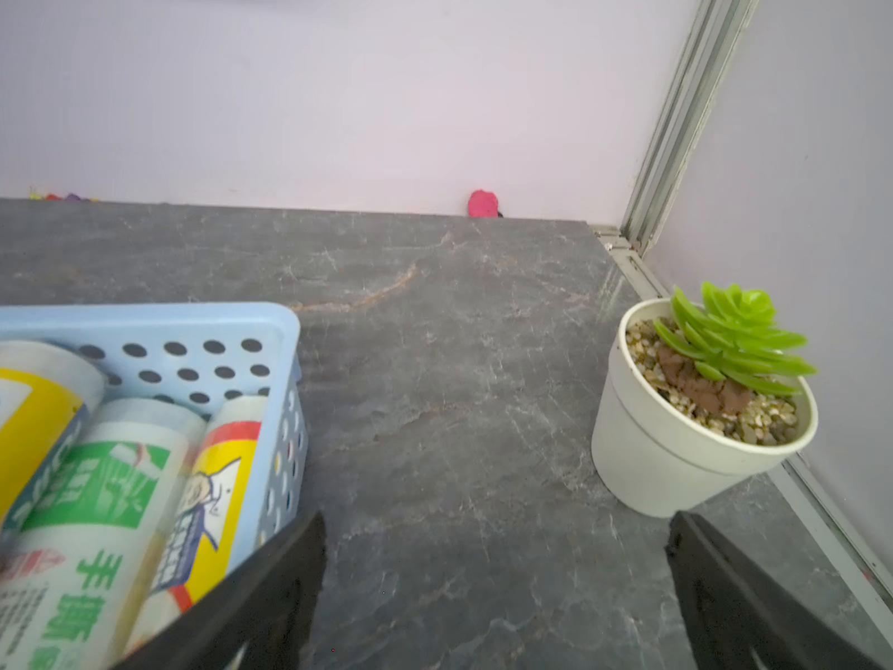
1. How far off is the basket @ [129, 319] from the hand's fingertips?
I'd put it at 17 cm.
2. How far off is the small succulent pot @ [669, 458] from the hand's fingertips?
I'd put it at 11 cm.
